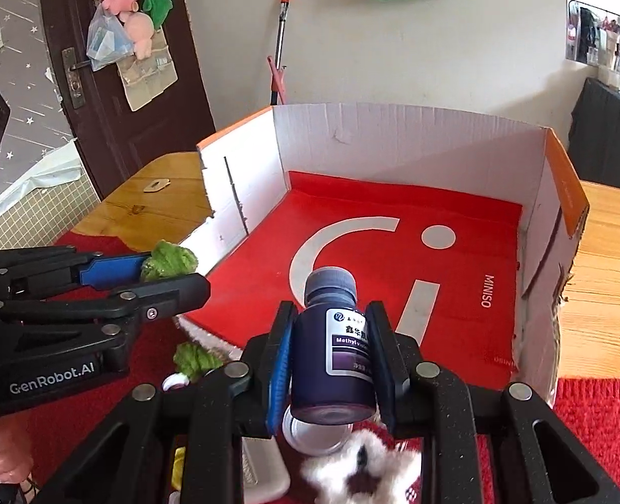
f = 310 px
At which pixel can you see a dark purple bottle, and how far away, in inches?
331,353, 4in
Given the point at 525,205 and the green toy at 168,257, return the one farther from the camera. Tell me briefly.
The point at 525,205 is further.
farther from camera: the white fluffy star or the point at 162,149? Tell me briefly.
I think the point at 162,149.
